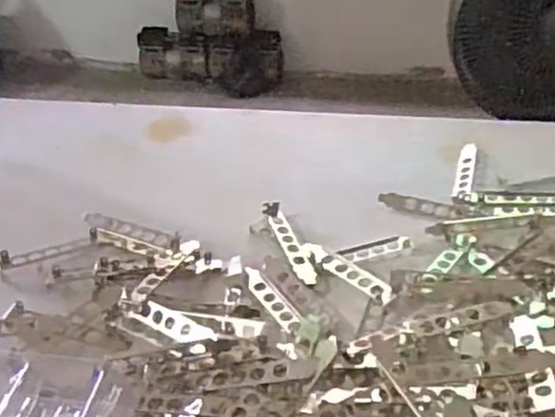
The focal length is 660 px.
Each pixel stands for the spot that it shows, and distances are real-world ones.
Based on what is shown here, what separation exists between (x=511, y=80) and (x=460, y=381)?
78.9cm

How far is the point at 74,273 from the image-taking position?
0.66m

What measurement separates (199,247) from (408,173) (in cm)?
26.0

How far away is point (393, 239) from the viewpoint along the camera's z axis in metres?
0.67

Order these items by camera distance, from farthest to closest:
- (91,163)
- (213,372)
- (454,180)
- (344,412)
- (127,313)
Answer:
1. (91,163)
2. (454,180)
3. (127,313)
4. (213,372)
5. (344,412)

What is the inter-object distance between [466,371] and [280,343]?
0.15 metres

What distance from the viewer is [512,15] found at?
1.11 metres

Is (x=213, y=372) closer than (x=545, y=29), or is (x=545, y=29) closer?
(x=213, y=372)

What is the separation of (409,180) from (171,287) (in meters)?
0.30

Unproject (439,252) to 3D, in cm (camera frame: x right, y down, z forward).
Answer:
(16.3, 4.4, 66.4)

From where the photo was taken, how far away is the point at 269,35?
285.2cm

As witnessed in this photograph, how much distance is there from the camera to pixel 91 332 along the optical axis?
23.54 inches

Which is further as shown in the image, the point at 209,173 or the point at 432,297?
the point at 209,173

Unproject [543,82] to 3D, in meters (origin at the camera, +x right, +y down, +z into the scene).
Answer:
(0.463, -0.220, 1.162)

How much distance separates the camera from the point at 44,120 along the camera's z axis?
93.7cm

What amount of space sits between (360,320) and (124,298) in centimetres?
21.4

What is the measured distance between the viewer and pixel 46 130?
91.9 cm

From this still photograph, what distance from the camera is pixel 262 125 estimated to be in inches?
35.43

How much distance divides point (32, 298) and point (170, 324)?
0.504 feet

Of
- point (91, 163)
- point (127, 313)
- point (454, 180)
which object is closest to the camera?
point (127, 313)

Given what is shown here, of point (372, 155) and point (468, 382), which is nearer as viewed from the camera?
point (468, 382)

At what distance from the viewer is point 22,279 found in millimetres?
648

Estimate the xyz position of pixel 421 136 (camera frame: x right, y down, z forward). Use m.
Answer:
(0.180, -0.090, 0.833)
